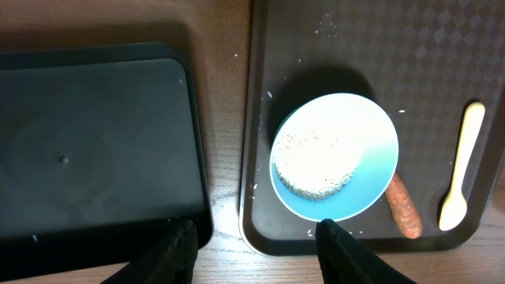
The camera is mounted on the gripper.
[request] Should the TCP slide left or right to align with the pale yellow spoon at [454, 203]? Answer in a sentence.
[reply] Relative to the end effector, the pale yellow spoon at [454, 203] falls on the right.
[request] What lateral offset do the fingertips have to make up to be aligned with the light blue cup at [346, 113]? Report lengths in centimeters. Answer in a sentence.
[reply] To be in line with the light blue cup at [346, 113], the fingertips should slide 8.8 centimeters to the right.
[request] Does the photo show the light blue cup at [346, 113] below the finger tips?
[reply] No.
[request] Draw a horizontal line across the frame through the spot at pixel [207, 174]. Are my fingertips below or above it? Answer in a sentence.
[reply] The fingertips appear below the spot at pixel [207, 174] in the frame.
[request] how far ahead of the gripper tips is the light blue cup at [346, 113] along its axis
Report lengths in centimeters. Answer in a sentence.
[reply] The forward offset of the light blue cup at [346, 113] from the gripper's fingertips along the approach axis is 16.3 centimeters.
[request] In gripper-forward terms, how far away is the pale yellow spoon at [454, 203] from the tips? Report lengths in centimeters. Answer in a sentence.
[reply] The approach-axis offset between the TCP and the pale yellow spoon at [454, 203] is 17.2 centimeters.
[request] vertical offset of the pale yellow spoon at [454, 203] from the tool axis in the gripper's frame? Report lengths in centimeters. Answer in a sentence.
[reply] The TCP, moving up or down in the tool frame to center on the pale yellow spoon at [454, 203], needs to go 12.9 centimeters down.
